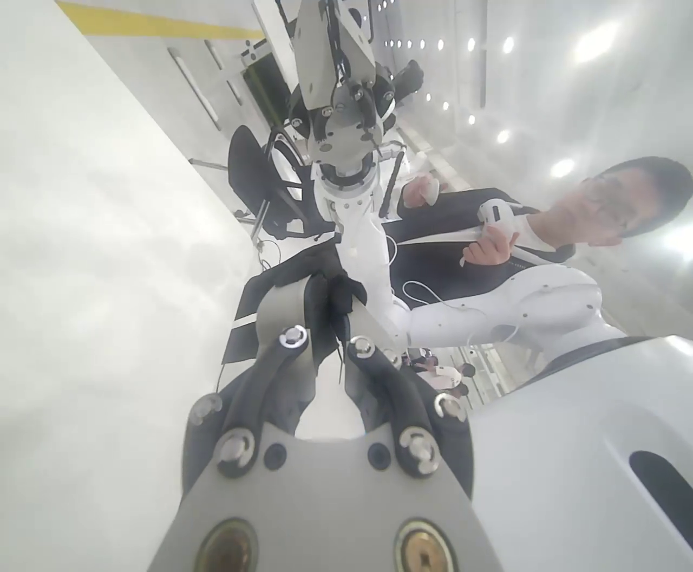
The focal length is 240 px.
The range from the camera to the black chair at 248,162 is 3.8 feet.
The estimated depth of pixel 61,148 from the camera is 1.0 feet.
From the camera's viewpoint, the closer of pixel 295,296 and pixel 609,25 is pixel 295,296.
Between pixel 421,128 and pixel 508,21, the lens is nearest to pixel 508,21.
